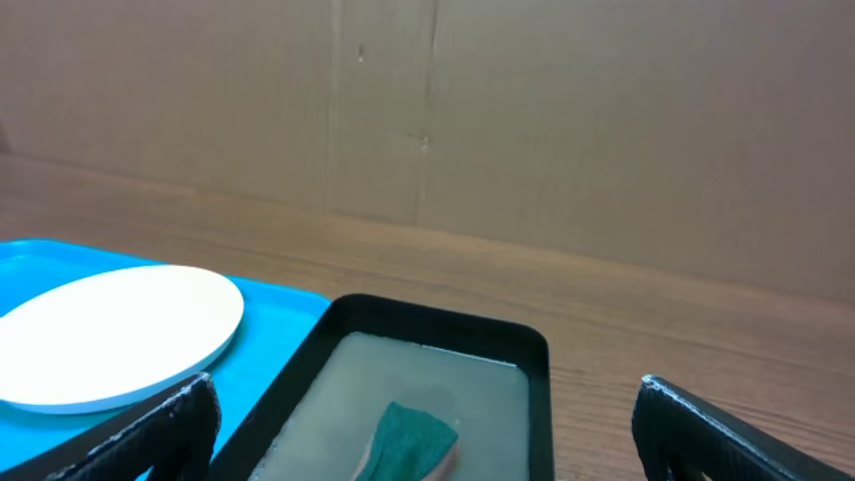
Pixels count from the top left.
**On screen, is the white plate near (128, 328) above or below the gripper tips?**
above

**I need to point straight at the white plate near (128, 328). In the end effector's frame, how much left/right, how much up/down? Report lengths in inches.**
left by 10.3 / down by 6.2

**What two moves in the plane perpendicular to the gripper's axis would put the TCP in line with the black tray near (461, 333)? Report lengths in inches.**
right by 1.3 / down by 6.5

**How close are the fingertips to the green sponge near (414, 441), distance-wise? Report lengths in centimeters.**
22.4

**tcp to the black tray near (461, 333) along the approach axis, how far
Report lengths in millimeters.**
244

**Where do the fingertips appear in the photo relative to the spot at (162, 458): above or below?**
above

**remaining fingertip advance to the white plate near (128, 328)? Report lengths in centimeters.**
23.8

